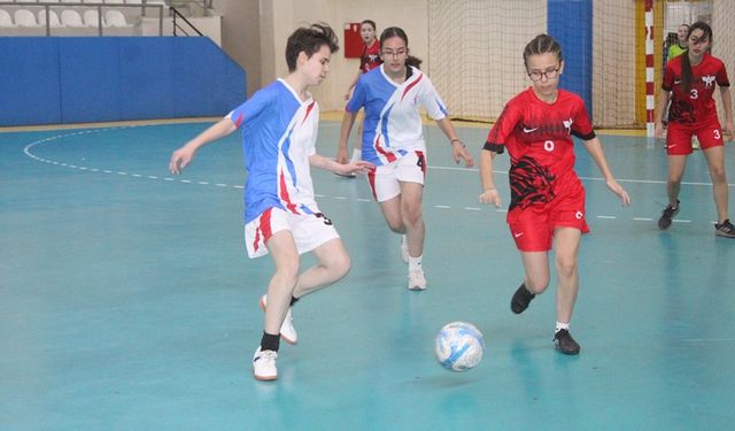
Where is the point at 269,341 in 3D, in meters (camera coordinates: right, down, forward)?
(-0.53, 0.68, 5.72)

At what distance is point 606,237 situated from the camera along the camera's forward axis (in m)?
9.88

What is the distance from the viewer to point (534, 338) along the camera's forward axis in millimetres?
6480

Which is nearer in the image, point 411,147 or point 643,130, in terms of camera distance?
point 411,147

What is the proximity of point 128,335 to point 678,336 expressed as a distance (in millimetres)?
3387

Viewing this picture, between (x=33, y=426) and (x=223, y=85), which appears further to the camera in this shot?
(x=223, y=85)

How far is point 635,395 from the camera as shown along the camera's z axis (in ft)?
17.5

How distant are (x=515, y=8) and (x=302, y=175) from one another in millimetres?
20985

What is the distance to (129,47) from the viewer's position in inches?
1091

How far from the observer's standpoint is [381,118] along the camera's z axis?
26.3 feet

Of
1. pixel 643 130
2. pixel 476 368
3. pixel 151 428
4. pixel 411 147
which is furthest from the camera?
pixel 643 130

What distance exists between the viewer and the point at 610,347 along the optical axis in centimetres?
623

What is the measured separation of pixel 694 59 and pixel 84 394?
266 inches

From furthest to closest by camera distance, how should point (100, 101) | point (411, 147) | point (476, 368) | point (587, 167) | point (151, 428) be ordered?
1. point (100, 101)
2. point (587, 167)
3. point (411, 147)
4. point (476, 368)
5. point (151, 428)

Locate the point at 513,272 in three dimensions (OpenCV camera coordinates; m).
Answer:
(1.16, 0.45, 8.44)

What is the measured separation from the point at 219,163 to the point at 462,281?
9.72m

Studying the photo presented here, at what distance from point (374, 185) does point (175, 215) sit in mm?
4348

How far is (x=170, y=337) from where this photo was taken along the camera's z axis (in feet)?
21.8

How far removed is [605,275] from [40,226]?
596 cm

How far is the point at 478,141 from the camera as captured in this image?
19781 mm

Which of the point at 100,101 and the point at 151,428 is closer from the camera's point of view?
the point at 151,428

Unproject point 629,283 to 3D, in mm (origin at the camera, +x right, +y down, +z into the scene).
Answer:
(1948, 503, 7938)

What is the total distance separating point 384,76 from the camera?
796cm
